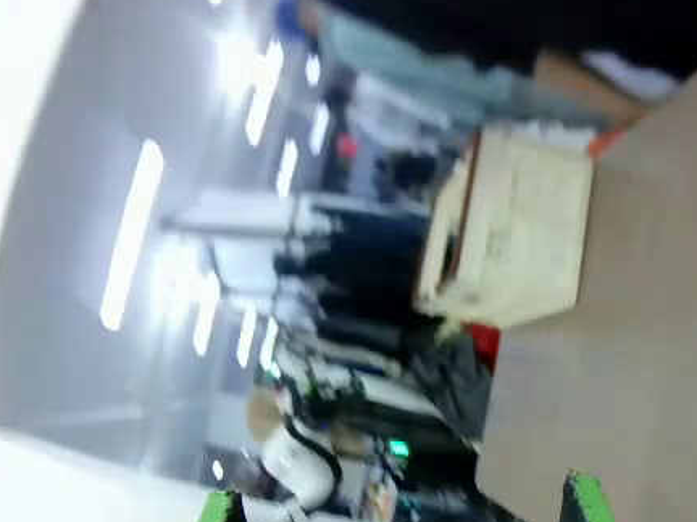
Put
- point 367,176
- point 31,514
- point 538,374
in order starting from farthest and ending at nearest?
point 367,176
point 31,514
point 538,374

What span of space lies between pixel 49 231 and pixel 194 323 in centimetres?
215.5

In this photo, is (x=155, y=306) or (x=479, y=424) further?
(x=155, y=306)

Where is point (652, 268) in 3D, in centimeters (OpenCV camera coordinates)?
(36.4, 0.4, 64.0)

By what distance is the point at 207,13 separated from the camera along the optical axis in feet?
10.930

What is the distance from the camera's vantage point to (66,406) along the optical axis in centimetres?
249.0

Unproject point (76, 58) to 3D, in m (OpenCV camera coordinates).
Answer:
(-1.095, -0.826, 2.109)

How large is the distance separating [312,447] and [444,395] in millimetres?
896

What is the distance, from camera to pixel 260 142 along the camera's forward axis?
4.524 meters

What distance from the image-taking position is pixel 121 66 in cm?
249.8

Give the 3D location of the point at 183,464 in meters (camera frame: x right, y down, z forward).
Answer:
(-1.328, 1.586, 4.328)

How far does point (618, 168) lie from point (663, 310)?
0.972 feet

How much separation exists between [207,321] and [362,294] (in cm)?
270.9

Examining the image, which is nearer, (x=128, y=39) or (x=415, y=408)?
(x=415, y=408)

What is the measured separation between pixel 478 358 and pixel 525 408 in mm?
917

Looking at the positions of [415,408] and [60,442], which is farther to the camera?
[60,442]

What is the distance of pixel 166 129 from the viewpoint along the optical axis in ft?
10.386

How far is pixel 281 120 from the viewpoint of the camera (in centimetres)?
443.3

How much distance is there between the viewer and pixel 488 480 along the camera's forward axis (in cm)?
107.5

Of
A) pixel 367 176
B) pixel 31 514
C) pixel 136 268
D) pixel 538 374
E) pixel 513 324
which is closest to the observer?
pixel 538 374

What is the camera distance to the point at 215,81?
12.203 feet

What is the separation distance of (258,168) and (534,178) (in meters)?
3.864

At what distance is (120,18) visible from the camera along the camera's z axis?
236.2 cm
